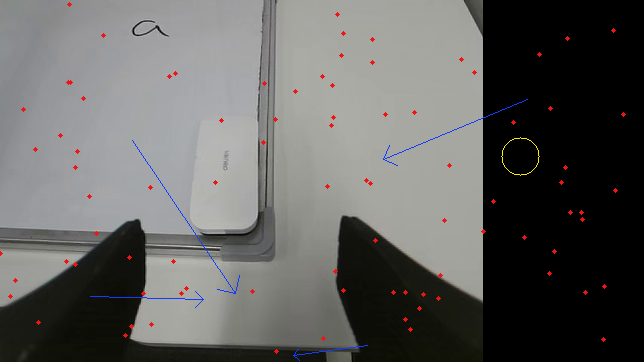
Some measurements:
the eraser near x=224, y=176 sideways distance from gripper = 0.01 m left.
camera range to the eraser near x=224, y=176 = 0.35 m.
